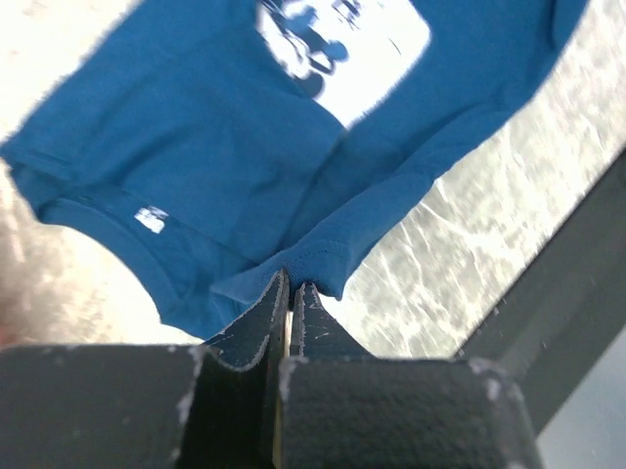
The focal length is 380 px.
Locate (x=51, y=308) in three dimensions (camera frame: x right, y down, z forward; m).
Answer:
(-0.233, 0.064, 0.339)

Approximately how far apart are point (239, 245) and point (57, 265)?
0.16 metres

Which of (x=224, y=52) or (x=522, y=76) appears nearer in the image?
(x=224, y=52)

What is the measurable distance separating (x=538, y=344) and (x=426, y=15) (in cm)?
33.3

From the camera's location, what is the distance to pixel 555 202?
1.219 ft

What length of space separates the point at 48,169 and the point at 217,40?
18.0cm

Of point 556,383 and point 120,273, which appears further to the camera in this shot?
point 556,383

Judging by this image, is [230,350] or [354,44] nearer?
[230,350]

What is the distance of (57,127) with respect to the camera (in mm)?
319

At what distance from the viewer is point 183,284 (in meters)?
0.34

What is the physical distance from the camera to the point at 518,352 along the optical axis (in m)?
0.37

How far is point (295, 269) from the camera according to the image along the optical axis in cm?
14.3

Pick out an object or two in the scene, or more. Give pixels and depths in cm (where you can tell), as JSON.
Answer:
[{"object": "white neck label", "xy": [150, 219], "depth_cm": 33.9}, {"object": "blue hem", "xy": [315, 260]}]

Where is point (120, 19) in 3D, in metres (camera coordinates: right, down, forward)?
(-0.167, -0.191, 0.332)

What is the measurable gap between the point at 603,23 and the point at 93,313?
553 mm

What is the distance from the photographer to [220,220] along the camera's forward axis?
34.1 centimetres

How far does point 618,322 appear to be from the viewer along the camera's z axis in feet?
1.25

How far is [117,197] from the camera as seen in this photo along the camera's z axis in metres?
0.34
